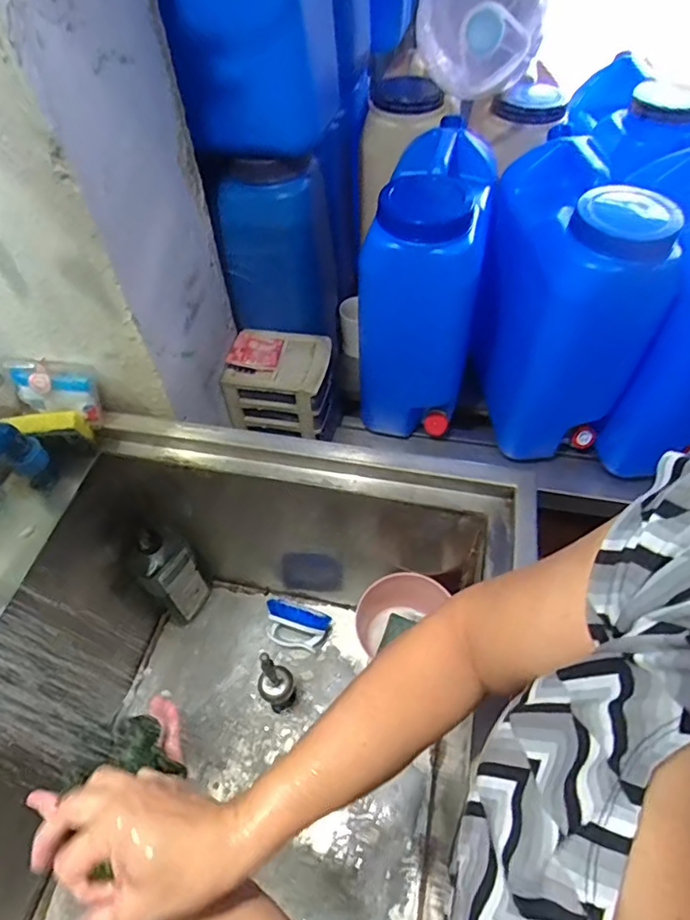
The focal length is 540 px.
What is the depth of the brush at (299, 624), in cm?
95.1
